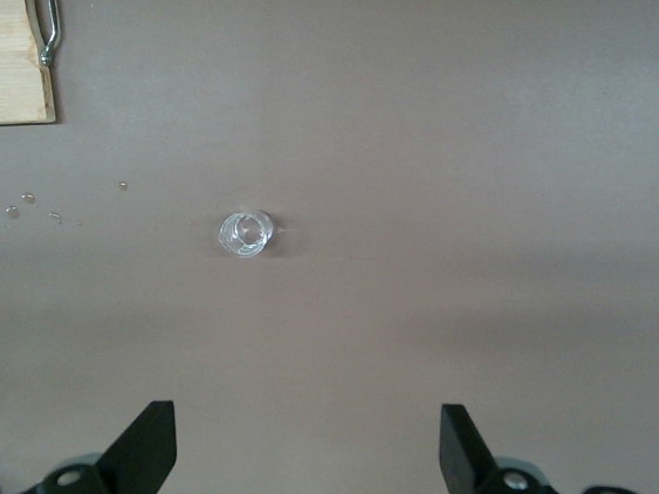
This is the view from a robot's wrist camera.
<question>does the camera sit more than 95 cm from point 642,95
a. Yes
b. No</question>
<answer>b.</answer>
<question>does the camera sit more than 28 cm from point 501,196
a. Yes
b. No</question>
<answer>a.</answer>
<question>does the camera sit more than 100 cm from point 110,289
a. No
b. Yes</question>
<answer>a.</answer>
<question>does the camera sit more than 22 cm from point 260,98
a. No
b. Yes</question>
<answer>b.</answer>
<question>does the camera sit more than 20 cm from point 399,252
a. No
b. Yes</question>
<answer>b.</answer>
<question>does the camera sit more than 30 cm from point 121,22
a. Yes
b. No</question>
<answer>a.</answer>
